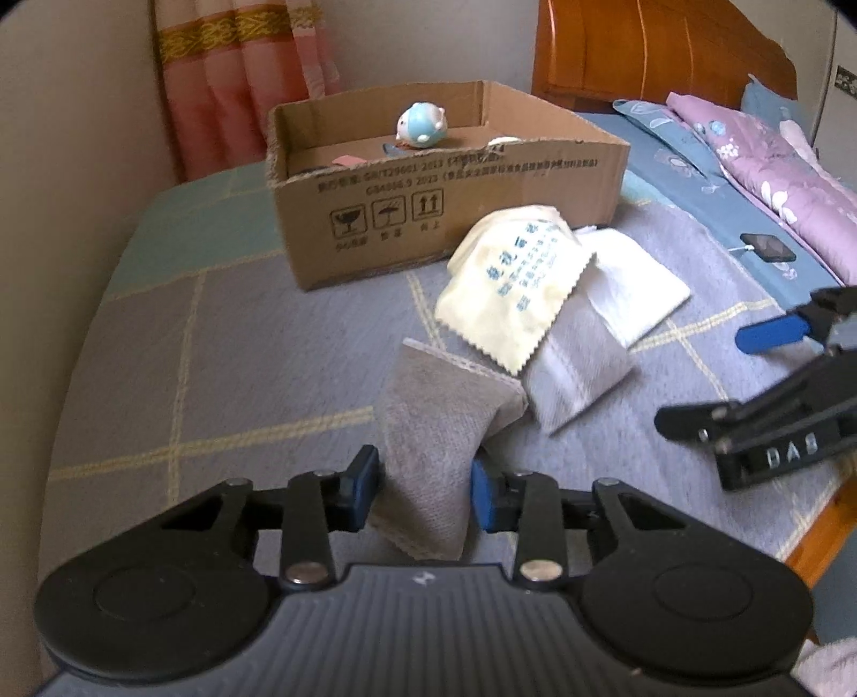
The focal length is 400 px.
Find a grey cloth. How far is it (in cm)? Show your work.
Pixel: (442, 402)
Endpoints: (396, 544), (470, 361)
Size in the image = sqrt((470 - 396)^2 + (544 - 361)^2) = 197 px
True size ≈ 7.5 cm
Depth = focal length * true size / size in the image = 400 * 7.5 / 197 = 15.2 cm
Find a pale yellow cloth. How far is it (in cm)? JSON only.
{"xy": [516, 267], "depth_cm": 20.9}
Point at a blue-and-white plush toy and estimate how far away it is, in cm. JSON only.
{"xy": [421, 124], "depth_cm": 33.6}
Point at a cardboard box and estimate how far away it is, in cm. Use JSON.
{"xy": [385, 214], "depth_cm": 22.4}
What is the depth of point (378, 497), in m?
0.130
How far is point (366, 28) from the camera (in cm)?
78.2
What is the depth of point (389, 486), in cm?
13.0
